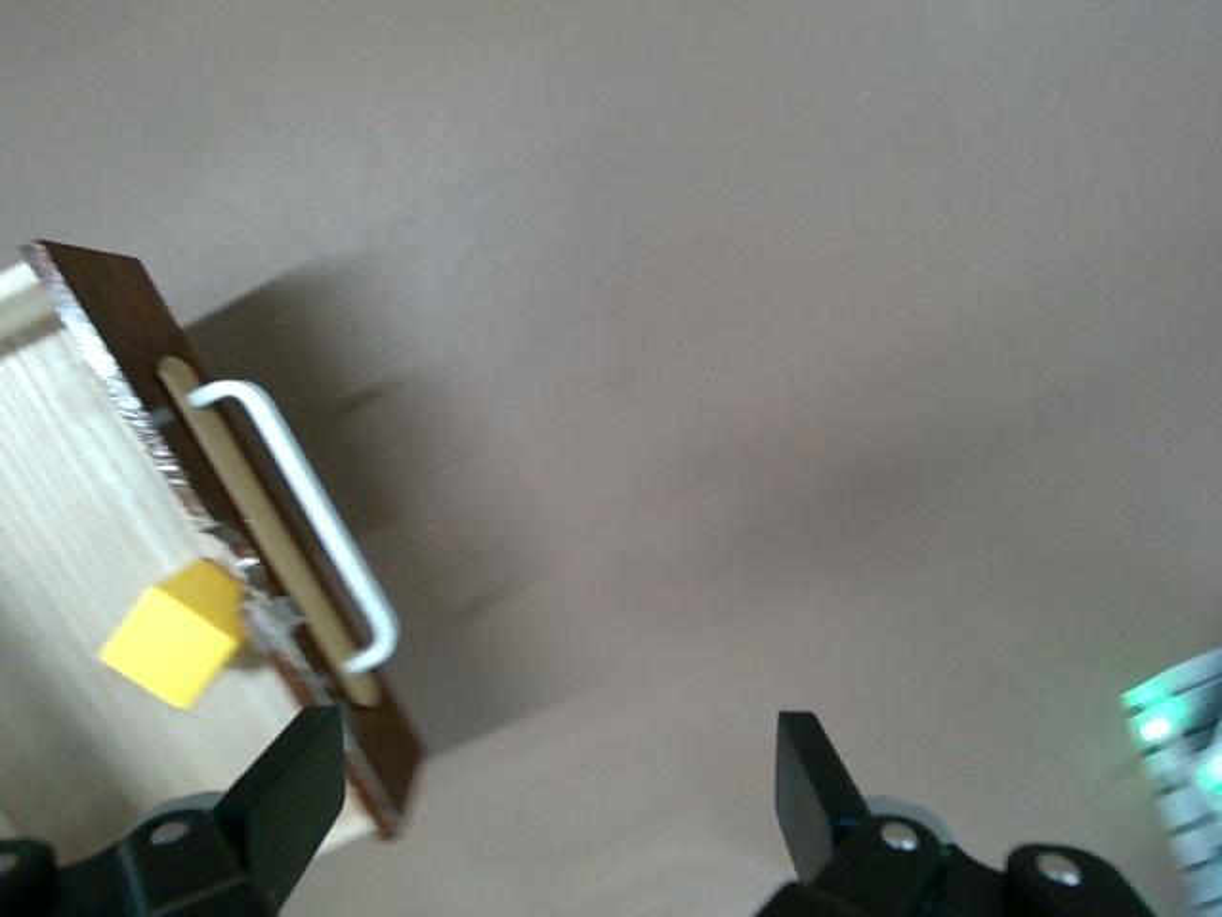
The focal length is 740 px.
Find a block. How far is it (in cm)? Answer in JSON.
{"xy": [178, 637], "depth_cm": 36.7}
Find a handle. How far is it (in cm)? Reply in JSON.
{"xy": [323, 511], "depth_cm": 37.8}
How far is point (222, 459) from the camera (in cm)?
36.7
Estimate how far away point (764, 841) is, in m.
0.586
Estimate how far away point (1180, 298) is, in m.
0.499
